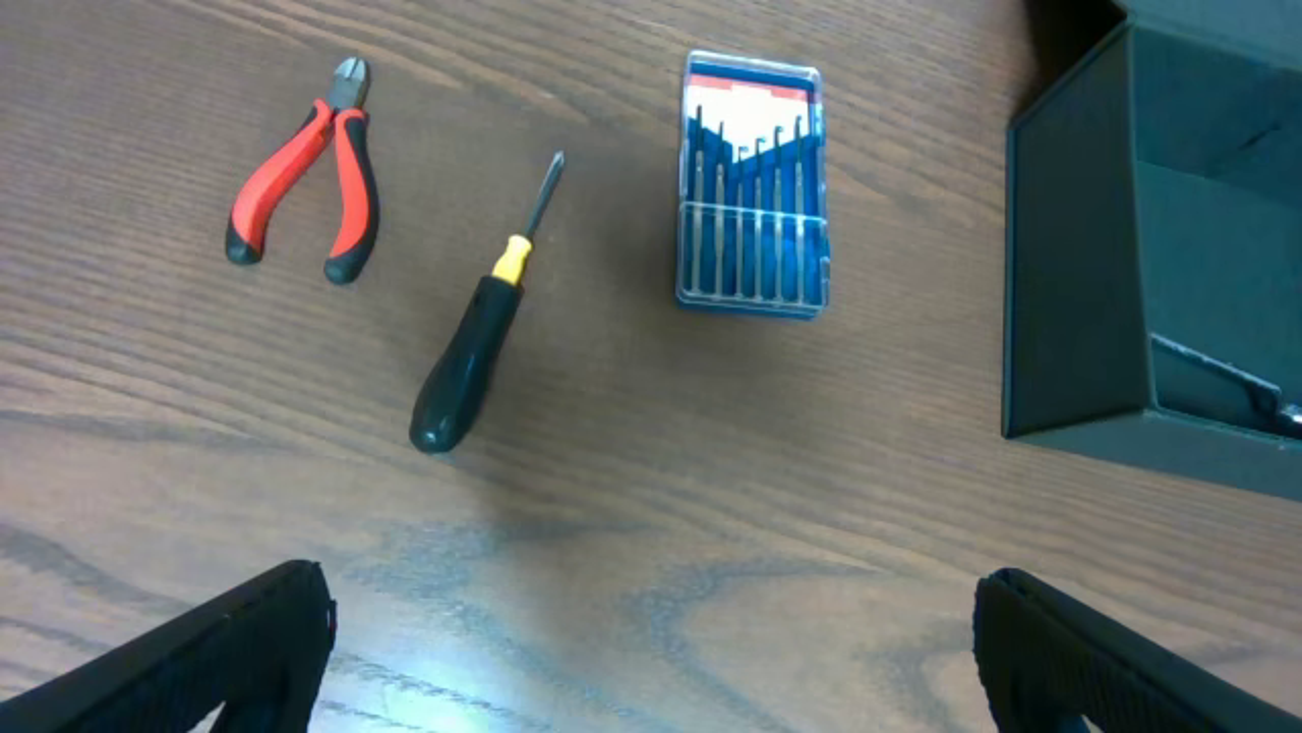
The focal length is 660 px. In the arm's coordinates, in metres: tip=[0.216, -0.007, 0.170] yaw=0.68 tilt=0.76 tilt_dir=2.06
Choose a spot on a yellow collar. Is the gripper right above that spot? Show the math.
Yellow collar: at (513, 259)
Spot straight below the gripper: (575, 574)
Offset right in the picture ~ -0.032 m
Offset up in the picture ~ 0.129 m
Picture right, in the arm's axes = (cos(yaw), sin(yaw)) = (cos(0.68), sin(0.68)) = (0.778, 0.629)
Picture up, in the arm's axes = (-sin(yaw), cos(yaw)) = (-0.629, 0.778)
Move = offset right * picture right + offset up * picture up = -0.032 * (0.778, 0.629) + 0.129 * (-0.629, 0.778) = (-0.106, 0.080) m
New position = tip + move = (0.216, -0.007) + (-0.106, 0.080) = (0.110, 0.073) m
Length of the move = sqrt((-0.106)**2 + 0.080**2) = 0.133 m
Lined up (within 0.02 m)? 0.133 >= 0.02, so no
